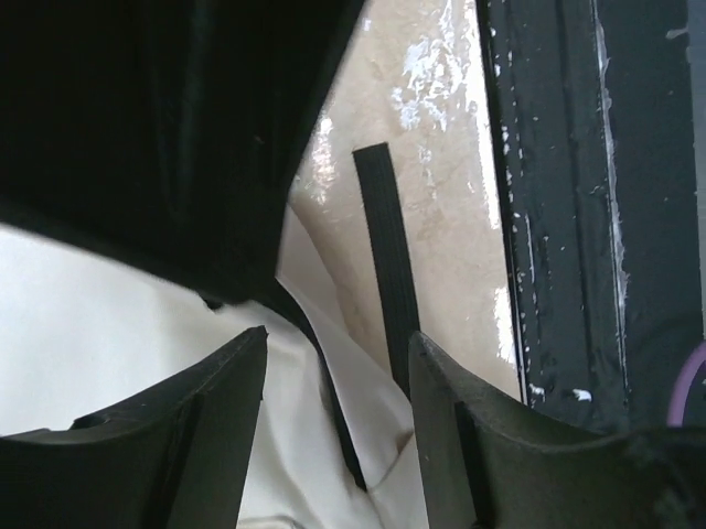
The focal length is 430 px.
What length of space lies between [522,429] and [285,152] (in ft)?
0.208

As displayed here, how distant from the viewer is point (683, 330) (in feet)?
0.888

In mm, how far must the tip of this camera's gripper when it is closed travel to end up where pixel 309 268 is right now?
149

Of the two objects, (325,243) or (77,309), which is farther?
(325,243)

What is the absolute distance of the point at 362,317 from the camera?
30.4cm

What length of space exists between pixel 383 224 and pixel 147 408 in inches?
9.07

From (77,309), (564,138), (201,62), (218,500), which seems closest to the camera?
(201,62)

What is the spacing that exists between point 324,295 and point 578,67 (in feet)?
0.709

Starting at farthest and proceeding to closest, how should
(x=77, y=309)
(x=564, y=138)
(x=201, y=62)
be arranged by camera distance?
(x=564, y=138) > (x=77, y=309) > (x=201, y=62)

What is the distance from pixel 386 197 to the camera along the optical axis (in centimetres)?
29.3

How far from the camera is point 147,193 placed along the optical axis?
0.220 ft

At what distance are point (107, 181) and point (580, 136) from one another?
28.0cm

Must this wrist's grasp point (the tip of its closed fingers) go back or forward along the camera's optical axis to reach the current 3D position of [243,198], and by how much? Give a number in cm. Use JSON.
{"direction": "back", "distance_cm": 6.6}

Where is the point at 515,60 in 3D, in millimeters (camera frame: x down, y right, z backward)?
(-132, 99, -270)

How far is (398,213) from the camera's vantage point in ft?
0.962

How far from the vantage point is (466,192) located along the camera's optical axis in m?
0.286

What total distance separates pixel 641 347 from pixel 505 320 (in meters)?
0.087

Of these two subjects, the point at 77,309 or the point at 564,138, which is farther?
the point at 564,138

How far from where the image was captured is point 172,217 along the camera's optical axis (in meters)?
0.073

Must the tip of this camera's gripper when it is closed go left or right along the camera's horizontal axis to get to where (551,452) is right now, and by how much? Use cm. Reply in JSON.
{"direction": "right", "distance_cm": 2.7}

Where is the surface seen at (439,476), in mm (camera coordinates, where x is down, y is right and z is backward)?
(45, 17, -92)

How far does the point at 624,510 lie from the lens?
0.035 m

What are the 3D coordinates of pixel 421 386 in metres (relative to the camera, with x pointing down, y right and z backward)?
(0.032, 0.017, -0.115)

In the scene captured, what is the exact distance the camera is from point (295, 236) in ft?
0.975

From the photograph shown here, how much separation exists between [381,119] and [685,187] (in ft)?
0.638

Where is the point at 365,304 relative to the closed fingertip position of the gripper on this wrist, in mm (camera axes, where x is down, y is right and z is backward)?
(1, 12, -154)
